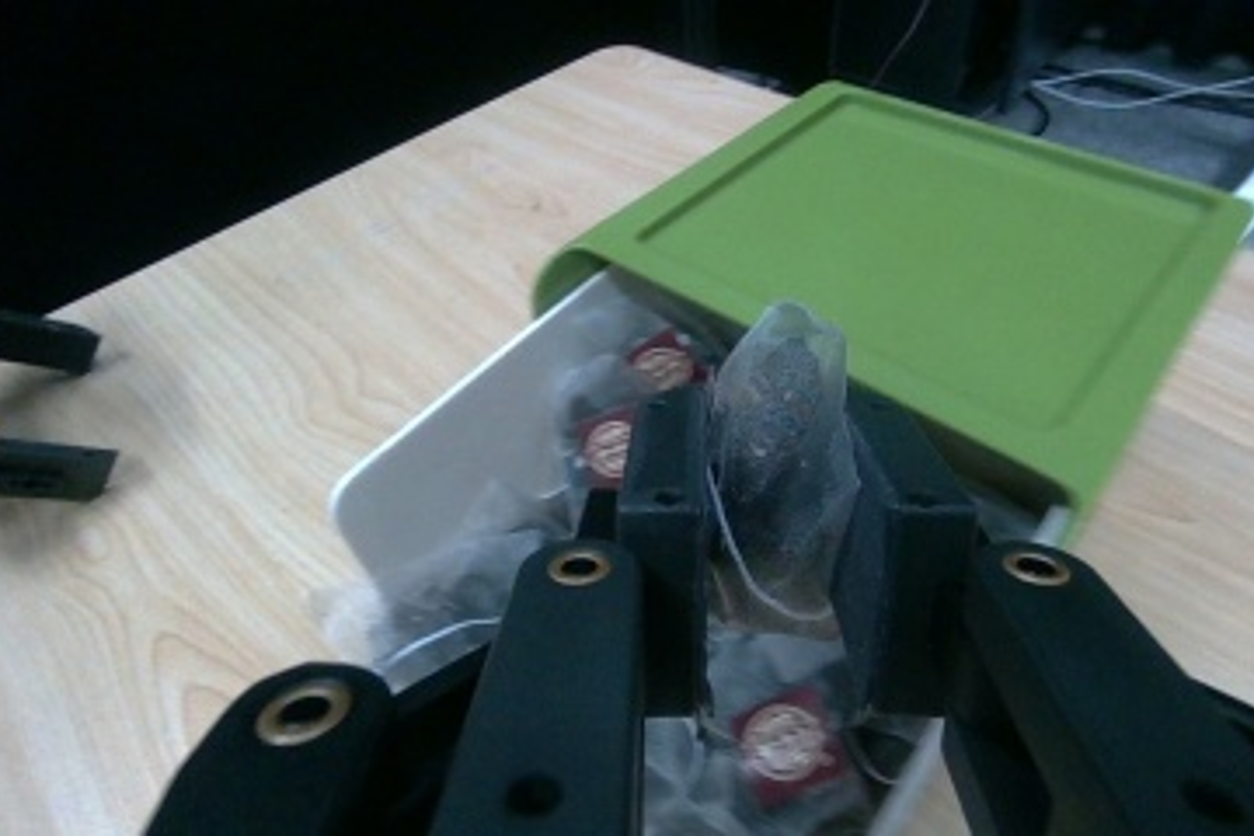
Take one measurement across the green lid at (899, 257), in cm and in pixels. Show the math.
True size ≈ 13.5 cm
Opposite edges: (682, 176), (1168, 357)
Size in pixels = √((1168 − 682)² + (357 − 176)²) = 519 px
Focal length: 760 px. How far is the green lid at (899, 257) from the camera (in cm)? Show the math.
Distance = focal length × true size ÷ size in pixels = 760 × 13.5 ÷ 519 = 19.8 cm
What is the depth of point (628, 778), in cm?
5.0
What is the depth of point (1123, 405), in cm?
15.2
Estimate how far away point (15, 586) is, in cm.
29.7
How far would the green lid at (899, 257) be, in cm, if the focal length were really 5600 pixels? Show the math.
Distance = focal length × true size ÷ size in pixels = 5600 × 13.5 ÷ 519 = 145.7 cm
